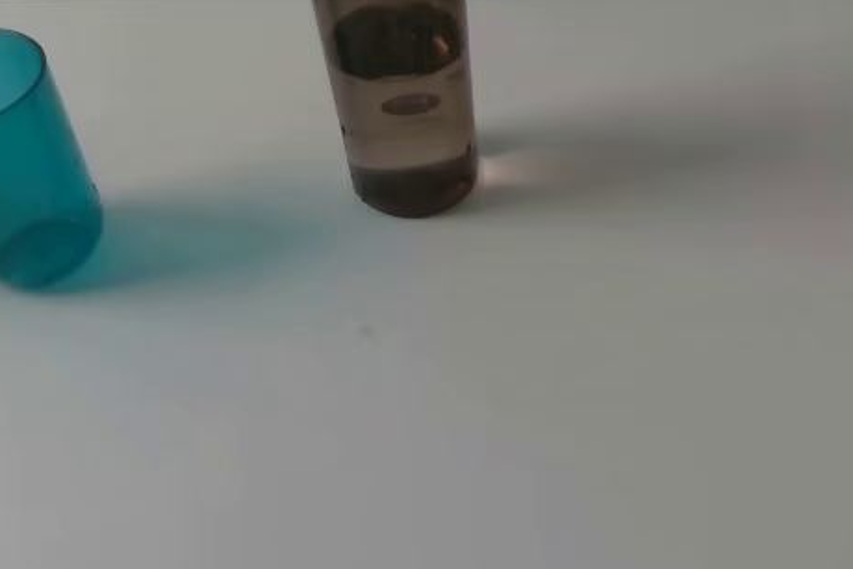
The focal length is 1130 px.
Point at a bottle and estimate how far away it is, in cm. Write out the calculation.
Pixel: (384, 56)
Edge pixels: (325, 50), (467, 39)
Size in the image = √((467 - 325)² + (50 - 39)²) = 142 px
Physical size ≈ 6.0 cm
Depth = focal length × physical size / size in the image = 1130 × 6.0 / 142 = 47.7 cm
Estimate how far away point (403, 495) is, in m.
0.422
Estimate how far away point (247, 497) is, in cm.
42.4
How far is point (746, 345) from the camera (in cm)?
46.8
